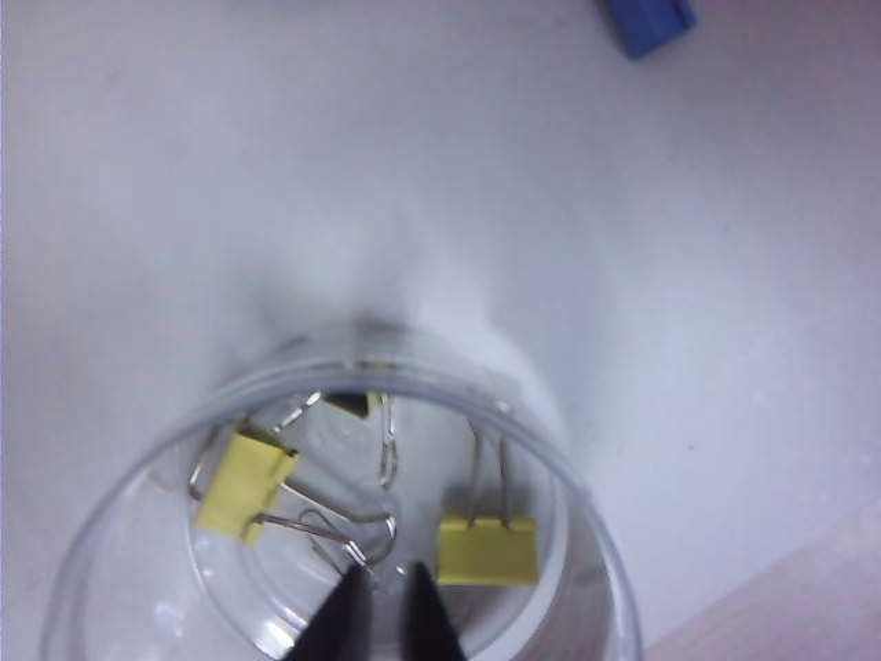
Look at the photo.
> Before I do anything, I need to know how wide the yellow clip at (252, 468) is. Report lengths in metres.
0.016
